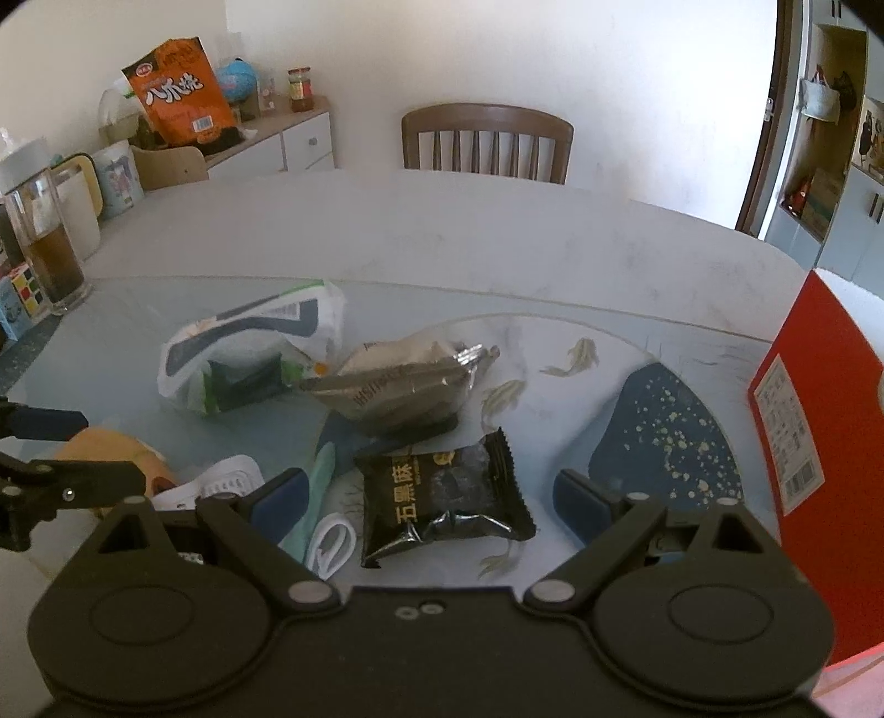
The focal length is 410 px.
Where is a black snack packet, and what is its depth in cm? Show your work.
Position in the image: (421, 500)
Opposite edges: (364, 511), (516, 484)
Span in the image = √((516 − 364)² + (511 − 484)²) = 154 px
True span ≈ 6.5 cm
Depth = focal length × true span ÷ span in the image = 410 × 6.5 ÷ 154 = 17.3 cm
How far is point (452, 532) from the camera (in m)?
0.154
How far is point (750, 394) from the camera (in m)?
0.229
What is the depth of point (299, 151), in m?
0.901
